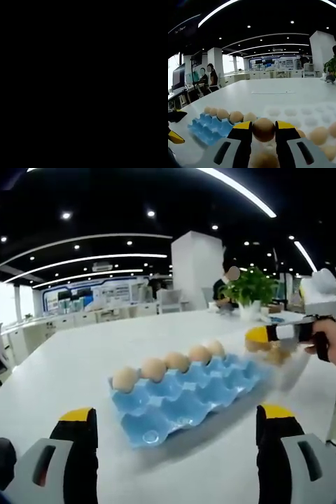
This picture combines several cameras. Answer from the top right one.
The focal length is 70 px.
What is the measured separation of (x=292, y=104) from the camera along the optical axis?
0.948 feet

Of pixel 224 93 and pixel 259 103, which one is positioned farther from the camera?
pixel 224 93

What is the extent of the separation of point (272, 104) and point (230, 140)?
0.299 metres

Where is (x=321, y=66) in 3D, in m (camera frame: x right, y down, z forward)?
(2.793, -0.805, 1.960)

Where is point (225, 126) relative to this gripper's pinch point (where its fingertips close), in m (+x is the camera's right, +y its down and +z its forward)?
(-0.109, 0.056, 0.054)

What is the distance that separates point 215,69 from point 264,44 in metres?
3.742

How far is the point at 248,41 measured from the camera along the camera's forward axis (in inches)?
173.88

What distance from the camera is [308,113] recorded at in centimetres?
16.2

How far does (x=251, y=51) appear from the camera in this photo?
572.9 cm

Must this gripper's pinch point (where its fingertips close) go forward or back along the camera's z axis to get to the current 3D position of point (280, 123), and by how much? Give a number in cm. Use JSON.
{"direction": "back", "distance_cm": 3.4}

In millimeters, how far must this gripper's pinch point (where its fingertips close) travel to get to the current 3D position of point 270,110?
114

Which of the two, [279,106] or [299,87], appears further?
[299,87]

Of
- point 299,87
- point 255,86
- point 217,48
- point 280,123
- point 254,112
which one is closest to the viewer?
point 280,123

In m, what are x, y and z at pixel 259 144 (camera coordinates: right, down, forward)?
(0.009, 0.115, 0.108)

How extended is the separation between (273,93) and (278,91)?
0.153ft

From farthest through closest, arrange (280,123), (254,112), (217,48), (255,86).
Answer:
1. (217,48)
2. (255,86)
3. (254,112)
4. (280,123)

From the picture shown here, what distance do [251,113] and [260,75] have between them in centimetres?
263.5

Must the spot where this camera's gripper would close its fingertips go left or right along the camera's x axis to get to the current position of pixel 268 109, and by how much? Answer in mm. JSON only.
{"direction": "right", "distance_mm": 24}

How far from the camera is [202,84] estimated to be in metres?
1.824

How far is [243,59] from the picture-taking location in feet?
20.300

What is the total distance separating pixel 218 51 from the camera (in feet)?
13.404

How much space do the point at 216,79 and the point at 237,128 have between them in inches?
87.00

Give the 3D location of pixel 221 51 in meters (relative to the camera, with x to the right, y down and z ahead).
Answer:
(-2.112, -2.188, 4.367)

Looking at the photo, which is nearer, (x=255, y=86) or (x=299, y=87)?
(x=299, y=87)

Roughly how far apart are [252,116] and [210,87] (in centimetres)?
209.8

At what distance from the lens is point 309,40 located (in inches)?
99.22

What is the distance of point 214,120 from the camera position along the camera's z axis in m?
0.196
